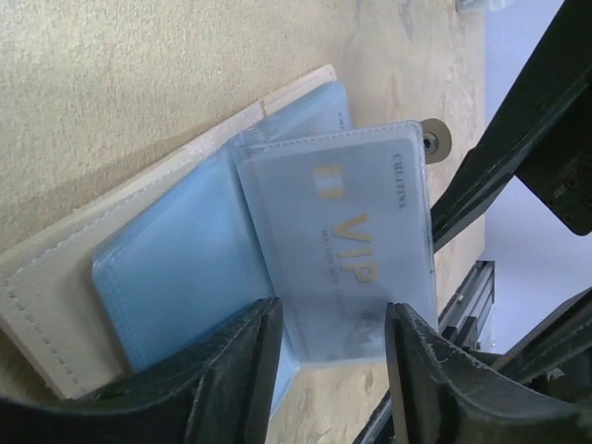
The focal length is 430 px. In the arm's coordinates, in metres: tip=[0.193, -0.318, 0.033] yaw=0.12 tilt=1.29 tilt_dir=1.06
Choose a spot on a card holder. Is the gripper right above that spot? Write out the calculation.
Card holder: pixel (29, 285)
Going straight down, the gripper lands at: (318, 307)
Gap right in the image ≈ -0.081 m
Gap up in the image ≈ 0.012 m
Image right, in the arm's axes = (cos(yaw), sin(yaw)) = (cos(0.12), sin(0.12)) = (0.993, 0.120)
Image up, in the arm's axes = (-sin(yaw), cos(yaw)) = (-0.120, 0.993)
Move = gap right * image right + gap up * image up = -0.081 * (0.993, 0.120) + 0.012 * (-0.120, 0.993) = (-0.082, 0.002) m
New position = tip + move = (0.193, -0.318) + (-0.082, 0.002) = (0.111, -0.316) m
Length of the move = sqrt((-0.082)^2 + 0.002^2) = 0.082 m
Lined up (within 0.02 m)? 0.082 >= 0.02, so no
